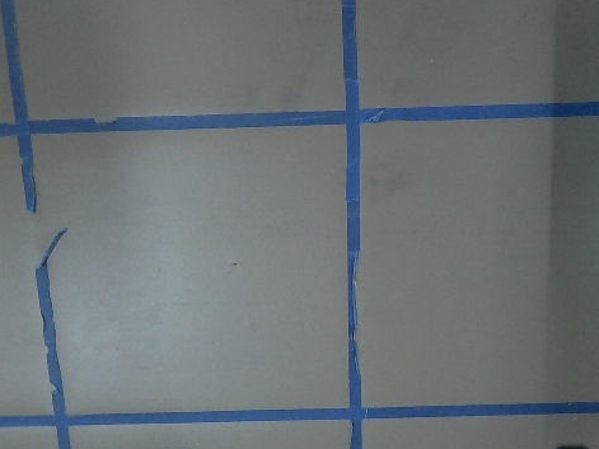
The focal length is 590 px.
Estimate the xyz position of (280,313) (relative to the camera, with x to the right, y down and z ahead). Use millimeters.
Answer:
(-15, 71, 473)

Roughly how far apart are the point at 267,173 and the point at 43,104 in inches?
6.80

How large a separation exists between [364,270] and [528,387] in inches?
6.65

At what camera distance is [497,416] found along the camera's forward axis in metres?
0.481

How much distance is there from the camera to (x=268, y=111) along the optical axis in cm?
44.4

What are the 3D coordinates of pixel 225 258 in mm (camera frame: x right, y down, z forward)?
(-58, 27, 467)

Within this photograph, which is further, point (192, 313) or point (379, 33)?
point (192, 313)

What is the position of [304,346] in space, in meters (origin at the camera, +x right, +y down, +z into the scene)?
(0.004, 0.099, 0.478)

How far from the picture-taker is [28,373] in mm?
494

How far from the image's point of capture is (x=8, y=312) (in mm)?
484

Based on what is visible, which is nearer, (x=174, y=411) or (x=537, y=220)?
(x=537, y=220)

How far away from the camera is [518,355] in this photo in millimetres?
470

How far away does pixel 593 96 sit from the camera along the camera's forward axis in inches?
16.91

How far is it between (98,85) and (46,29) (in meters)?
0.052

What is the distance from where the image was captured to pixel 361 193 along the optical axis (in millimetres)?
452

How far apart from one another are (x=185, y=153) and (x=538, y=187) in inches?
10.59

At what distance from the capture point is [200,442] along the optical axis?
1.635ft

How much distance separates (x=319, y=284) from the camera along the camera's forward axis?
0.467 metres

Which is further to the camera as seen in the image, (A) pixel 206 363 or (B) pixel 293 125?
(A) pixel 206 363

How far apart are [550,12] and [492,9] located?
41 millimetres

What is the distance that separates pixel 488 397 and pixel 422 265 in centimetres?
12.7
